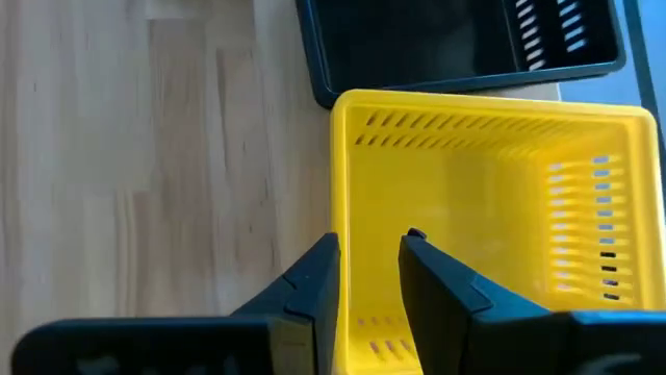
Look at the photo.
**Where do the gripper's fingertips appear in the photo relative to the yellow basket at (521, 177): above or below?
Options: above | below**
below

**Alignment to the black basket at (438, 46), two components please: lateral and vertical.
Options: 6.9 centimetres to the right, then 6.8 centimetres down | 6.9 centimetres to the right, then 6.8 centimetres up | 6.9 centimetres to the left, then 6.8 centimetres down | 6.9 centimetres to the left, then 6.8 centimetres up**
6.9 centimetres to the right, then 6.8 centimetres up

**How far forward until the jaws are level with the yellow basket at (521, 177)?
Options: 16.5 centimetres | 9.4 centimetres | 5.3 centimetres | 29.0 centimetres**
16.5 centimetres

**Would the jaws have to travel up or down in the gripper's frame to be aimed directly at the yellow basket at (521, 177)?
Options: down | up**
down

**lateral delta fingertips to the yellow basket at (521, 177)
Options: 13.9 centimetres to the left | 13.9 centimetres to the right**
13.9 centimetres to the right

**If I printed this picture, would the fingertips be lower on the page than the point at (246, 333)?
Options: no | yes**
no

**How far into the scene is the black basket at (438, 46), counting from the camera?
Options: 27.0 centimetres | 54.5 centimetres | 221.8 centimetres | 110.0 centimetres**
27.0 centimetres

